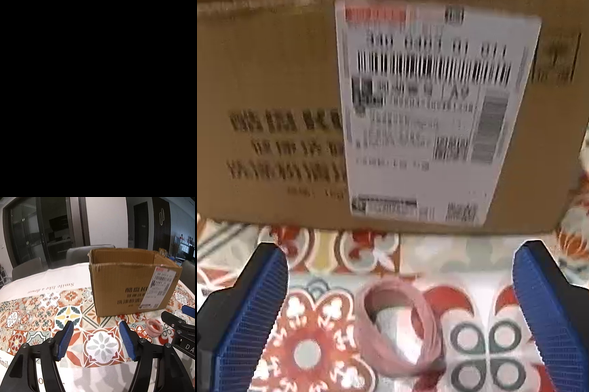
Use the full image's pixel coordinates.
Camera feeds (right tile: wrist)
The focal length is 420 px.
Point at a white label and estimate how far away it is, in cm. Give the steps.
Position in the image: (434, 112)
Edges: (341, 102), (515, 123)
Size in pixels = sqrt((515 - 341)**2 + (123 - 102)**2) = 175 px
Physical size ~ 7.3 cm
Depth = focal length * physical size / size in pixels = 420 * 7.3 / 175 = 17.5 cm
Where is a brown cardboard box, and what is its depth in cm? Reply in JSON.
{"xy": [285, 105], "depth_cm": 17.6}
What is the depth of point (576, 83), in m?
0.155
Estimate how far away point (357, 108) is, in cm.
17.3
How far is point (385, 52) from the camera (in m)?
0.153
